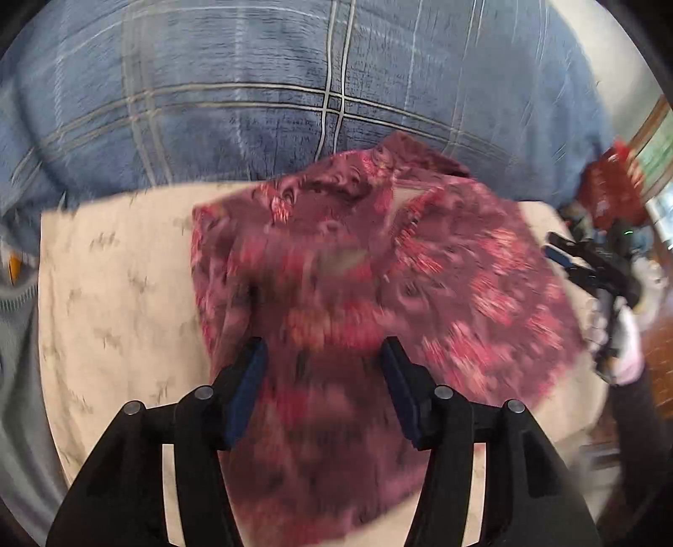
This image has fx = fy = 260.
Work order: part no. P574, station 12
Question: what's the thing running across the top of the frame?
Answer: It's blue denim-like fabric with pale crossing lines.

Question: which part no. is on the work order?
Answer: The part no. is P574.

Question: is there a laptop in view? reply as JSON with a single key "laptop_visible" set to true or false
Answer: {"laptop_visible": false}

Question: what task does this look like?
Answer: handling or folding fabric

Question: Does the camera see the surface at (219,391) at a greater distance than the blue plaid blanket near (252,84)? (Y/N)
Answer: N

